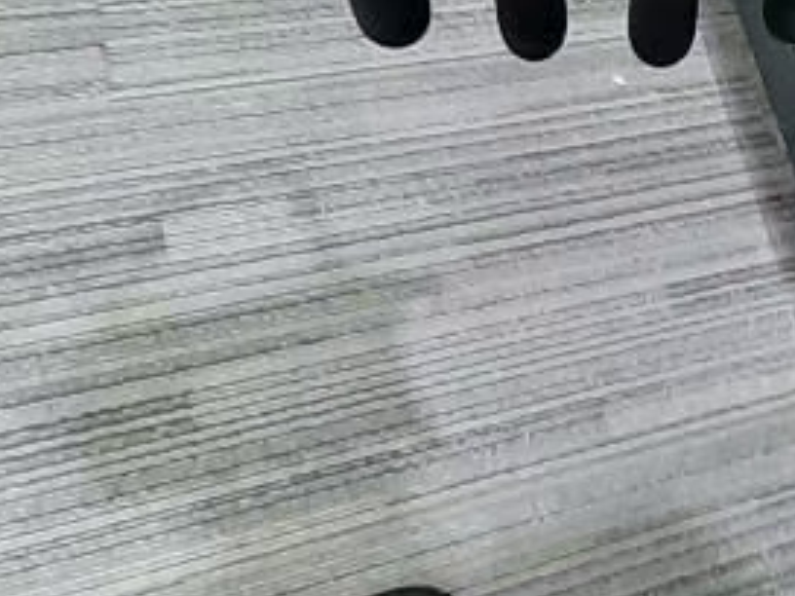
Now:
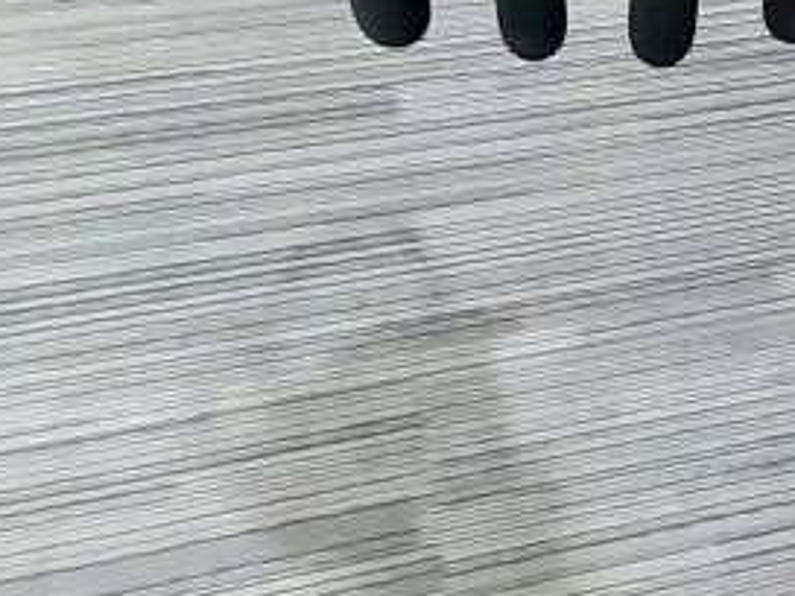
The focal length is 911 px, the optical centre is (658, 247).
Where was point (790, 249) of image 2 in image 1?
[628, 378]
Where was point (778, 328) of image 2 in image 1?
[617, 471]
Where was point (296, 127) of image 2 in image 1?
[34, 273]
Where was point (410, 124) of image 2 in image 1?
[179, 261]
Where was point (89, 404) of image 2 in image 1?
out of view
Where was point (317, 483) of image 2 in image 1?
out of view
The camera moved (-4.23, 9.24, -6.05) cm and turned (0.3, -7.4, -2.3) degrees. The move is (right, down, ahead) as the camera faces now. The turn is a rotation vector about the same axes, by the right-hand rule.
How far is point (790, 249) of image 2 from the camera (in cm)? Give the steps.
Same point in image 1: (628, 378)
Lens distortion: small
With the camera's turn undone = (628, 378) rotated by (-0.3, 7.4, 2.3) degrees = (741, 384)
Parallax in y = 384 - 249 = 135 px
Pixels from centre = 384 - 247 = 137 px
Depth = (focal length * move down - pixels from centre * move ahead) / parallax = (911 * 9.24 - 137 * (-6.05)) / 135 = (8417.64 - (-828.85)) / 135 = 9246.49 / 135 = 68.5 cm
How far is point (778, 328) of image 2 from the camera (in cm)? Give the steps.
Same point in image 1: (617, 471)
Lens distortion: small
With the camera's turn undone = (617, 471) rotated by (-0.3, 7.4, 2.3) degrees = (726, 477)
Parallax in y = 477 - 328 = 149 px
Pixels from centre = 477 - 247 = 230 px
Depth = (focal length * move down - pixels from centre * move ahead) / parallax = (911 * 9.24 - 230 * (-6.05)) / 149 = (8417.64 - (-1391.5)) / 149 = 9809.14 / 149 = 65.8 cm
